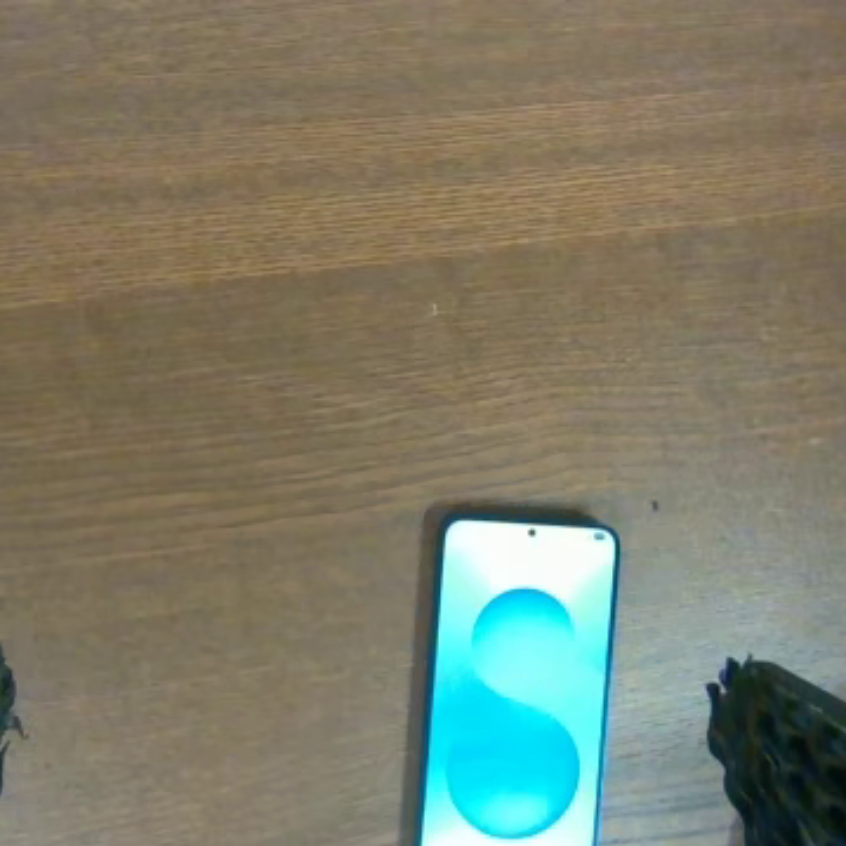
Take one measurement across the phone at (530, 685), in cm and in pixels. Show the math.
Actual size ≈ 7.5 cm
Edge pixels: (430, 678), (606, 692)
Apparent size = √((606 - 430)² + (692 - 678)²) = 177 px
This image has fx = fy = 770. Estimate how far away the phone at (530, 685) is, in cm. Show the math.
Distance from the camera = focal length · actual size / apparent size = 770 · 7.5 / 177 = 32.6 cm
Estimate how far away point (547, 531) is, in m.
0.319
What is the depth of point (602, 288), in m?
0.335
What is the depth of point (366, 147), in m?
0.324
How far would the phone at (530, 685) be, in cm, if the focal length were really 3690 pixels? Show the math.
Distance from the camera = focal length · actual size / apparent size = 3690 · 7.5 / 177 = 156.4 cm
